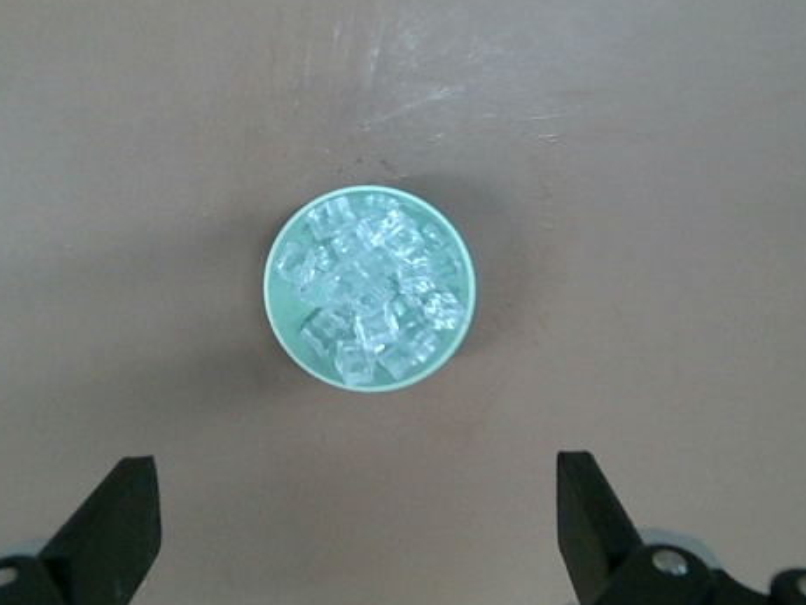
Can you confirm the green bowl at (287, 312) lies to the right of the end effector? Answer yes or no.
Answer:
no
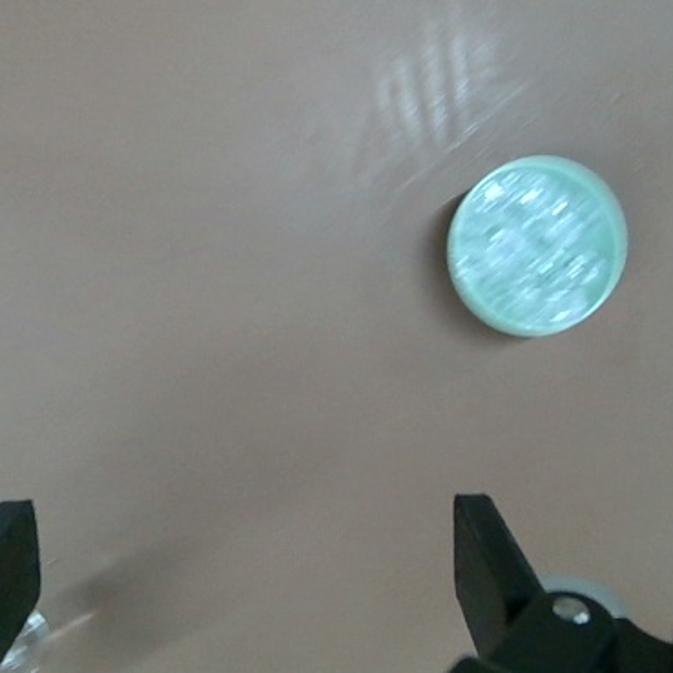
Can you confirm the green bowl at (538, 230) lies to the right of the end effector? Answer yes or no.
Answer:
yes
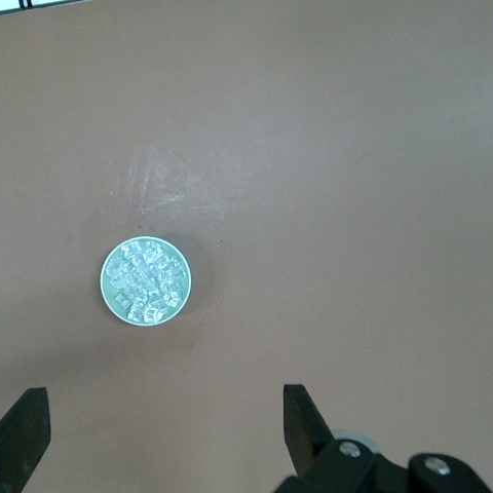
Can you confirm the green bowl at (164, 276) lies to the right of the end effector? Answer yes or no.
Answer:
no
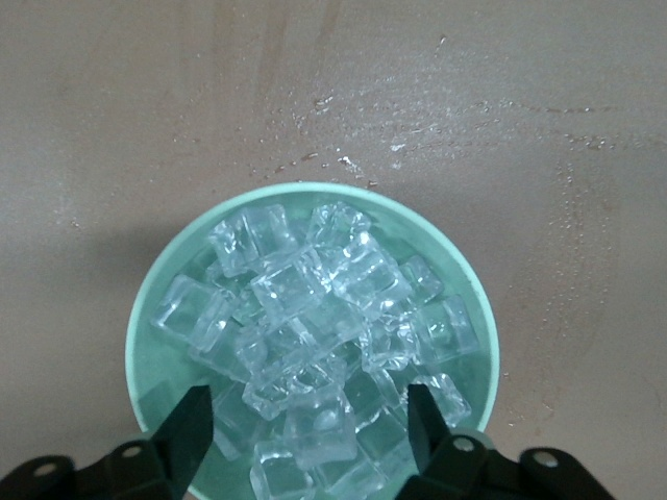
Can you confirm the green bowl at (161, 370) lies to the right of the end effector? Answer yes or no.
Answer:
no
